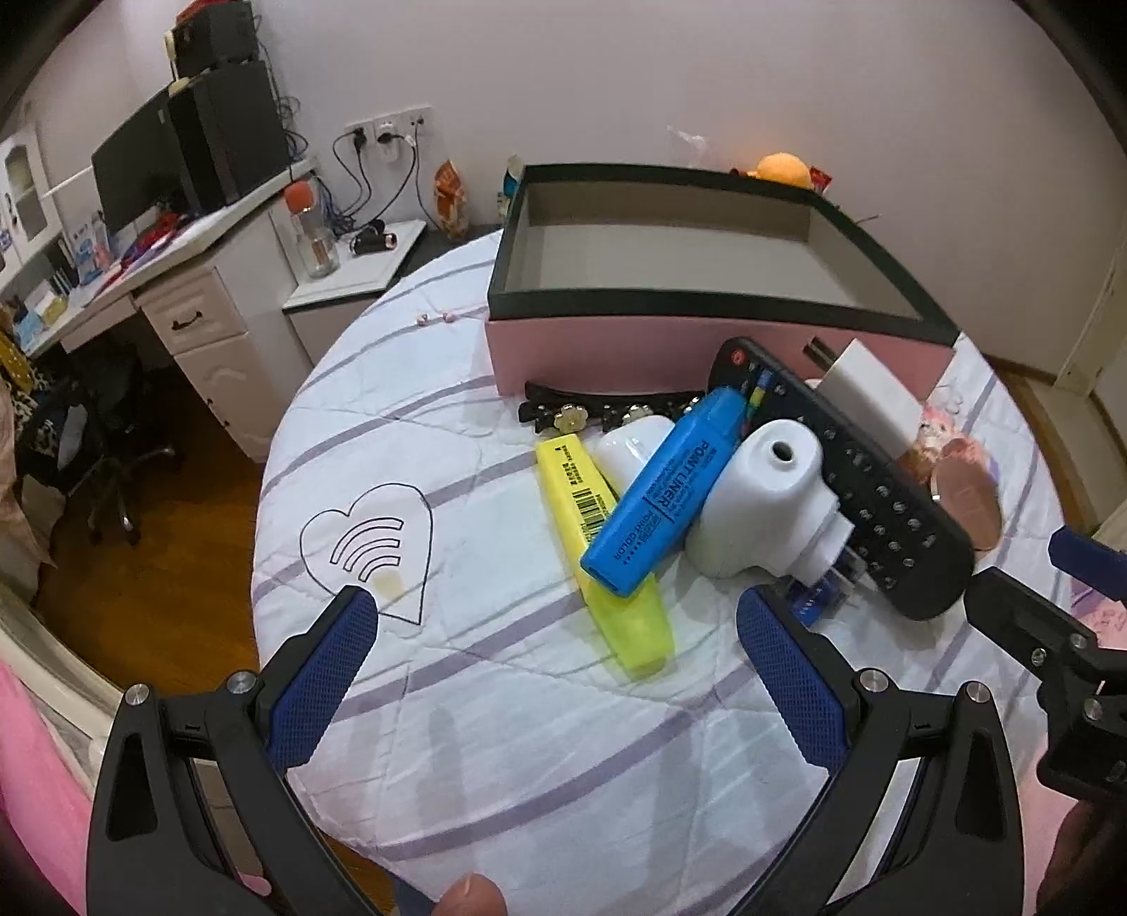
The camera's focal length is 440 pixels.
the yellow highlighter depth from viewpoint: 13.8cm.
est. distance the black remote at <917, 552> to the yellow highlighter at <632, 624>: 11.2cm.
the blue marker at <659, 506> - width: 2.5cm.
